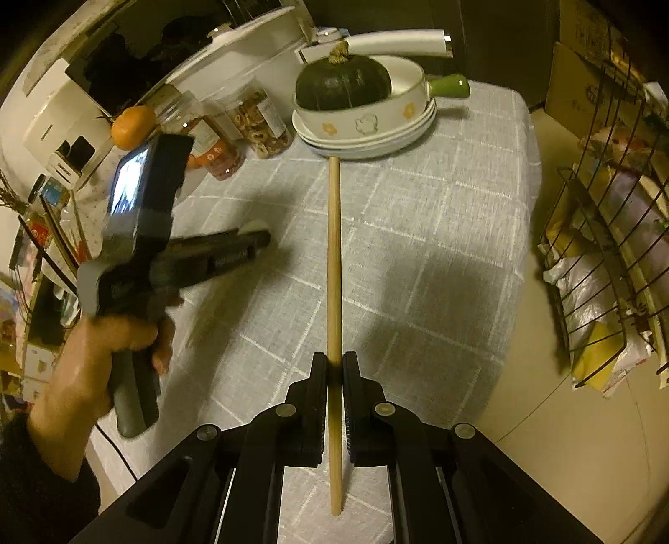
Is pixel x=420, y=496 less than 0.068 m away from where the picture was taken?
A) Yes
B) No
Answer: A
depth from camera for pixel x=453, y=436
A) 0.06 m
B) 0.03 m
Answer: A
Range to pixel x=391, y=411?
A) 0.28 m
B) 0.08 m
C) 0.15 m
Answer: B
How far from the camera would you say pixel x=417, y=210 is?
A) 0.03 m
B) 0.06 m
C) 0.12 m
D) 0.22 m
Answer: D
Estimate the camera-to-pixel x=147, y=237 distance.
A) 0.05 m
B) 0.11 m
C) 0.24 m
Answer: B
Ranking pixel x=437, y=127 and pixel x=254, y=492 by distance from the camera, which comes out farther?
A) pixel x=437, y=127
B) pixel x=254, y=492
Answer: A
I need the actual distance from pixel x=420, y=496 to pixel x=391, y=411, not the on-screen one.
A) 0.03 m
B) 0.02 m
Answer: A
